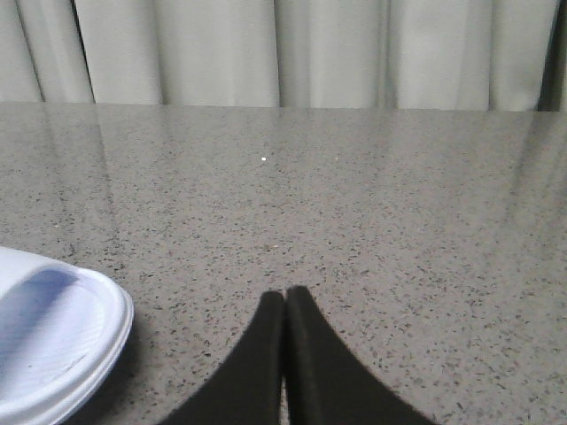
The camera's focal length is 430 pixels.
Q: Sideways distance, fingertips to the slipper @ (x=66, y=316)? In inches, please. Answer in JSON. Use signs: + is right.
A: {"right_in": -4.1}
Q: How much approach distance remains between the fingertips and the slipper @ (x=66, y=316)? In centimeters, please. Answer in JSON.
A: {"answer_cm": 7.8}
